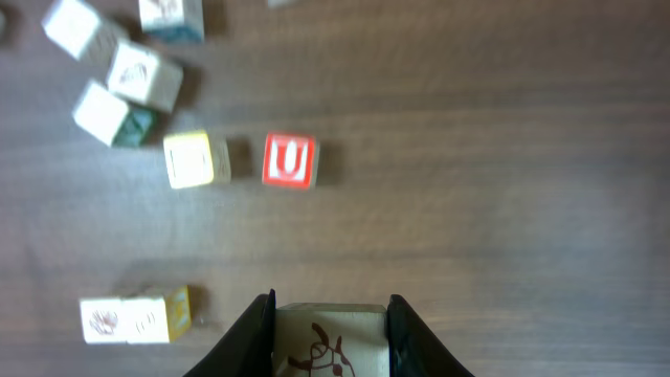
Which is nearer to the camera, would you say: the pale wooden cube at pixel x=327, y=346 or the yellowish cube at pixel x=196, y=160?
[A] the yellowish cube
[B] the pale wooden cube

[B]

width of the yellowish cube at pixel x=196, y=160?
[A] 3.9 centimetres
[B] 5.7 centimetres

[A]

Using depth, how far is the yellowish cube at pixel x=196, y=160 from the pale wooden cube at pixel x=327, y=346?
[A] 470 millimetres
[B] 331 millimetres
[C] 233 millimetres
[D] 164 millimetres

[D]

